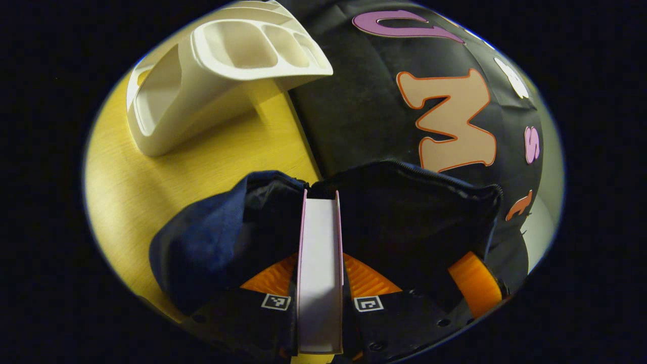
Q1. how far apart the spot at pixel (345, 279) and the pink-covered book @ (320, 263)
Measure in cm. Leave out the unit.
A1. 2

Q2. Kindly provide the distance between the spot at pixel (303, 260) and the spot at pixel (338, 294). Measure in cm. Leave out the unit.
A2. 4

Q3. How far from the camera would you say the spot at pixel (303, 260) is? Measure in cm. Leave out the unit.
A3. 11

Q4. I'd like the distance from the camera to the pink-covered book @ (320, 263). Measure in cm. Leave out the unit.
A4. 10

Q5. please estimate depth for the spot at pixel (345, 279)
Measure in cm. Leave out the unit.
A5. 9

